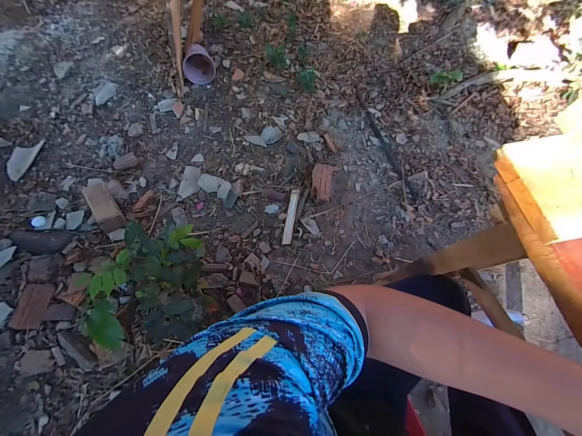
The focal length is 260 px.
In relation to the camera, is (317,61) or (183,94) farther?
(317,61)

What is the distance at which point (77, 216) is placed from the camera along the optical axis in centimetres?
117.2

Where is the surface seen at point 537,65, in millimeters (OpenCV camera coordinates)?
(1522, -942, 1594)

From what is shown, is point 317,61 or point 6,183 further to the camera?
point 317,61

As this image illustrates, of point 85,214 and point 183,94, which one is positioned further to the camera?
point 183,94

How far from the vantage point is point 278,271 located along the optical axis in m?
1.139

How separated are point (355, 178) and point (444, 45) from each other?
1.213 m

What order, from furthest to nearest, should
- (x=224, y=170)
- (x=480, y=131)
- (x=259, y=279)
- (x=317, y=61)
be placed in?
(x=317, y=61)
(x=480, y=131)
(x=224, y=170)
(x=259, y=279)

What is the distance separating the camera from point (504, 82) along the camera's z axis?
1574 mm

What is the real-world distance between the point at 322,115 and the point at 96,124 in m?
1.209

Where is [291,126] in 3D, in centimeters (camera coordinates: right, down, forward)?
(0.3, -50.4, 142.1)

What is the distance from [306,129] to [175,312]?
1095mm

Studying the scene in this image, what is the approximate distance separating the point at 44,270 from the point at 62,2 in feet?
6.010

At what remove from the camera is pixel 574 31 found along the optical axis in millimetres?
1736

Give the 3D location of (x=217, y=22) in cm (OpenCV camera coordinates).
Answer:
(-46.8, -124.0, 163.6)

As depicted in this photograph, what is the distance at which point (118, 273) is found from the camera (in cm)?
78.5

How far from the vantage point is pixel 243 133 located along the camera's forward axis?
139.0 centimetres

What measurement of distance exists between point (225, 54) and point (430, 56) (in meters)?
1.289

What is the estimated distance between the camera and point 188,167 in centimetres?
132.1

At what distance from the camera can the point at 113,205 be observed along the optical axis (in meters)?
1.115

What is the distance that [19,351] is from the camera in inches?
36.50

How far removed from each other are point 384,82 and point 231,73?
3.016ft

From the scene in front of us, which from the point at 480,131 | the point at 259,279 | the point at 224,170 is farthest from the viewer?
the point at 480,131
